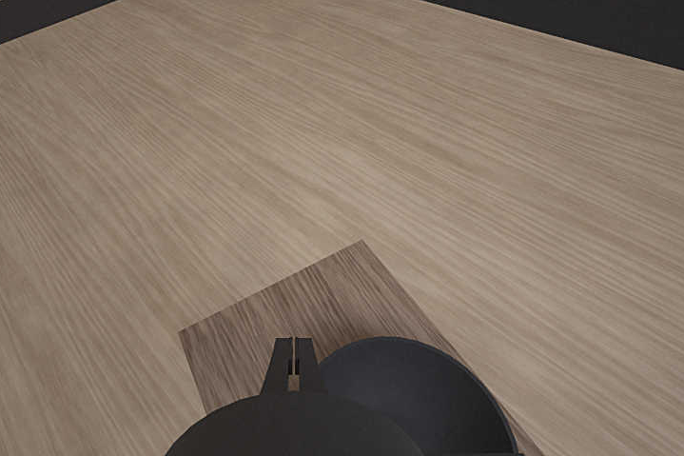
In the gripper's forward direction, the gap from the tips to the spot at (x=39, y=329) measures 19.2 cm.
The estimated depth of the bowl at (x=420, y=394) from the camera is 28.7 cm.
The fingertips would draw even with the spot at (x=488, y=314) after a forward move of 16.2 cm.
